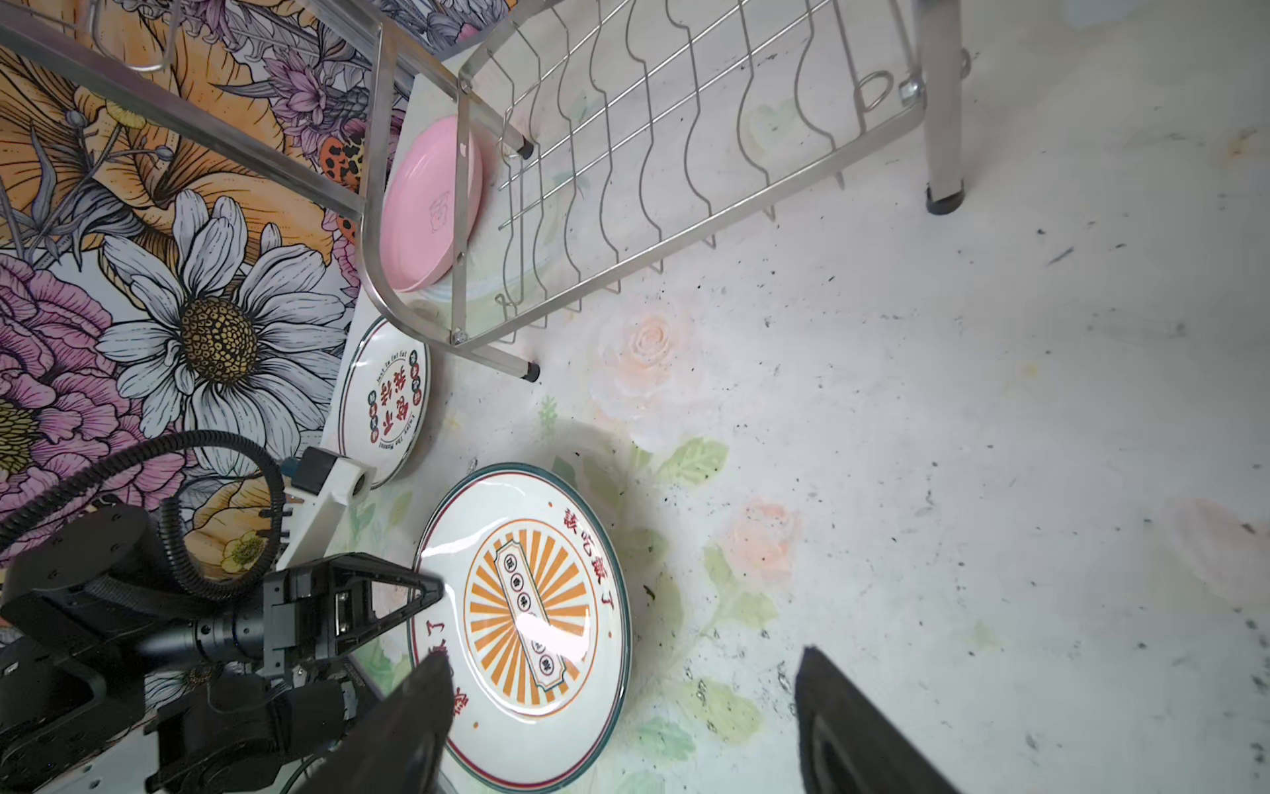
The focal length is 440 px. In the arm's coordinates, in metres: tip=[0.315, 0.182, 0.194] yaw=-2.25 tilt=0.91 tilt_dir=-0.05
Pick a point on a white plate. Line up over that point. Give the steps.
White plate: at (518, 550)
Going straight down, the gripper lands at: (822, 584)
Gap right in the picture: about -0.203 m
Gap up in the picture: about 0.015 m
Picture right, in the arm's axes = (cos(yaw), sin(yaw)) = (cos(-2.25), sin(-2.25)) = (-0.628, -0.778)
Picture up, in the arm's axes = (-sin(yaw), cos(yaw)) = (0.778, -0.628)
Move = gap right * picture right + gap up * picture up = -0.203 * (-0.628, -0.778) + 0.015 * (0.778, -0.628) = (0.139, 0.149) m
New position = tip + move = (0.315, 0.182) + (0.139, 0.149) = (0.454, 0.331) m
Distance to move = sqrt(0.139^2 + 0.149^2) = 0.204 m
Lined up before moving (within 0.02 m)? 0.204 >= 0.02, so no
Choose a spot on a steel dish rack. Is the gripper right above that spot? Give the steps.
Steel dish rack: at (677, 111)
Going straight down, the gripper lands at: (822, 584)
Gap right in the picture: about -0.073 m
Gap up in the picture: about 0.325 m
Picture right, in the arm's axes = (cos(yaw), sin(yaw)) = (cos(-2.25), sin(-2.25)) = (-0.628, -0.778)
Picture up, in the arm's axes = (-sin(yaw), cos(yaw)) = (0.778, -0.628)
Move = gap right * picture right + gap up * picture up = -0.073 * (-0.628, -0.778) + 0.325 * (0.778, -0.628) = (0.299, -0.147) m
New position = tip + move = (0.315, 0.182) + (0.299, -0.147) = (0.614, 0.035) m
Distance to move = sqrt(0.299^2 + (-0.147)^2) = 0.333 m
Lined up (within 0.02 m)? 0.333 >= 0.02, so no
